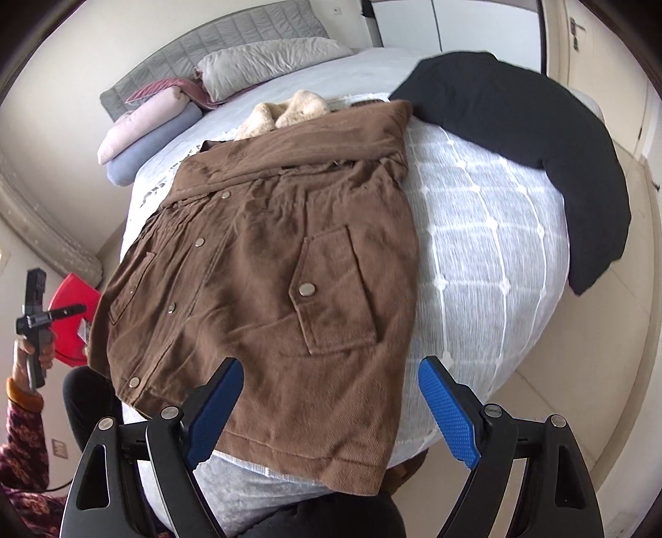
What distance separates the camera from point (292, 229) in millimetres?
293

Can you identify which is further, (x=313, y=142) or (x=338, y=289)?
(x=313, y=142)

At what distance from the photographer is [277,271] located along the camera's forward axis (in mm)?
254

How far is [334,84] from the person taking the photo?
2.304 feet

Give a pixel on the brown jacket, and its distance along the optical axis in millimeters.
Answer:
[269,265], 262 millimeters

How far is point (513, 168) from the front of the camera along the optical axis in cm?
27.5

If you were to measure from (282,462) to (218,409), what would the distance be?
0.335ft

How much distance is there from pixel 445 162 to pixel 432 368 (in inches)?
13.44

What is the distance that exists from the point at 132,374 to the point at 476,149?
58.3cm

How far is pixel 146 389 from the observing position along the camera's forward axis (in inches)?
7.28

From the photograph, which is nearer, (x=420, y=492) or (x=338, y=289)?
(x=338, y=289)

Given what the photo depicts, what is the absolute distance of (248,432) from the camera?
0.525 ft

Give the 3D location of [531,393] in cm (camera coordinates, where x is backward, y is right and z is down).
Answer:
(-46.5, 51.2, 27.3)

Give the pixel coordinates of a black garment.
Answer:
[538,153]

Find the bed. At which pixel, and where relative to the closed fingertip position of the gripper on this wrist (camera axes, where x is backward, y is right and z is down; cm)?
(488, 257), offset (-9.6, 16.0, -6.7)

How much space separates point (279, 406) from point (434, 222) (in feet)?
0.79

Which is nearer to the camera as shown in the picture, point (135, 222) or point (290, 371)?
point (290, 371)

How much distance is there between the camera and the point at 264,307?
0.746ft

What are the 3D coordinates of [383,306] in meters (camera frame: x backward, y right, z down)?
(-0.200, 0.041, 0.015)

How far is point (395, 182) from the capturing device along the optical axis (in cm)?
27.8
